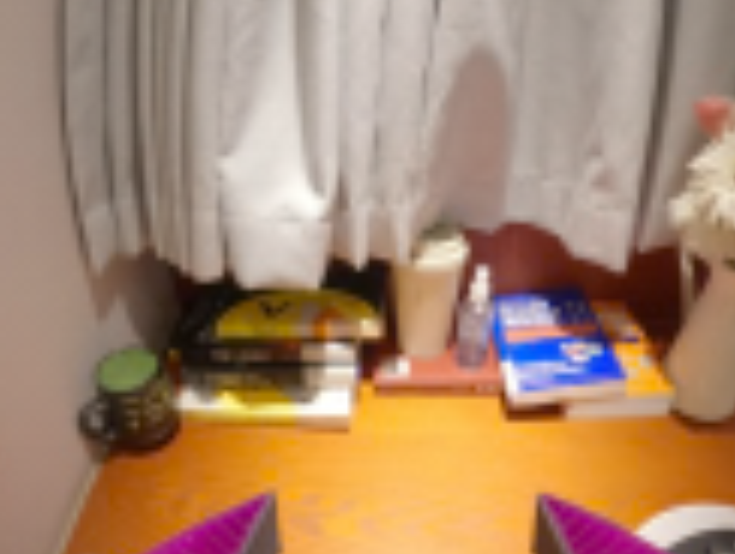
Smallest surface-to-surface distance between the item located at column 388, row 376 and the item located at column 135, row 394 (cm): 23.7
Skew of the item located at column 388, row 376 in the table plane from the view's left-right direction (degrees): 5
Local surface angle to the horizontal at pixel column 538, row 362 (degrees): 7
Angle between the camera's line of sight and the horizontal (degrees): 29
